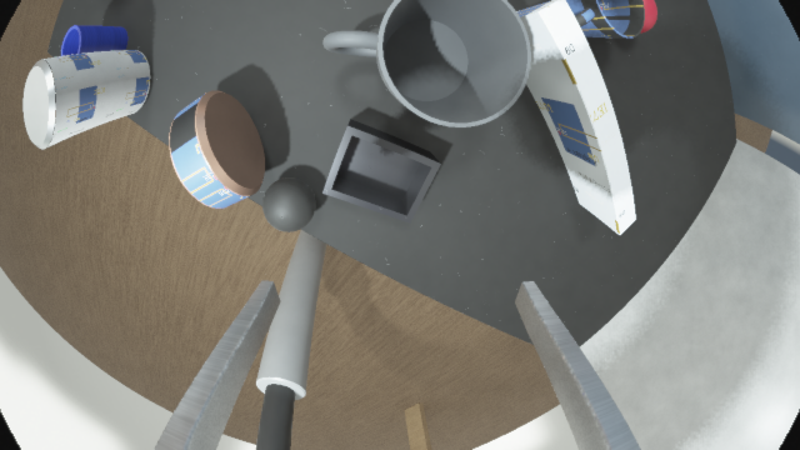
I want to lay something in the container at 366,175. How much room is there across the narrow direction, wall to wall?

approximately 4.5 cm

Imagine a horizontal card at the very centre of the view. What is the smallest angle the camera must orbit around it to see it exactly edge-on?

approximately 59 deg

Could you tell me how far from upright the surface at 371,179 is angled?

approximately 90 deg

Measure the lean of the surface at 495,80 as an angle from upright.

approximately 2 deg

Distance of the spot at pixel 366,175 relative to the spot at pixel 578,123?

approximately 18.4 cm

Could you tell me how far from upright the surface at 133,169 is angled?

approximately 90 deg

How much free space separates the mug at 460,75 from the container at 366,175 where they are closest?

approximately 2.9 cm

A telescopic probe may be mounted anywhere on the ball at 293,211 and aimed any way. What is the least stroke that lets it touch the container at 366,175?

approximately 1.3 cm

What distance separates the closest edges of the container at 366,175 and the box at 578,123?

approximately 11.2 cm

